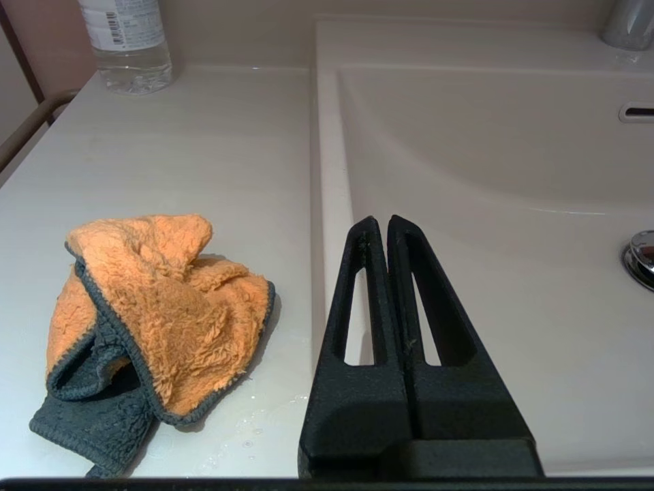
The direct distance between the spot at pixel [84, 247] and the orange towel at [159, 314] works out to 1.7 in.
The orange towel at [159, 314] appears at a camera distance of 7.0 in.
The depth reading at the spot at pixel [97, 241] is 7.3 in.
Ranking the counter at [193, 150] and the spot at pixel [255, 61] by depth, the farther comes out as the spot at pixel [255, 61].
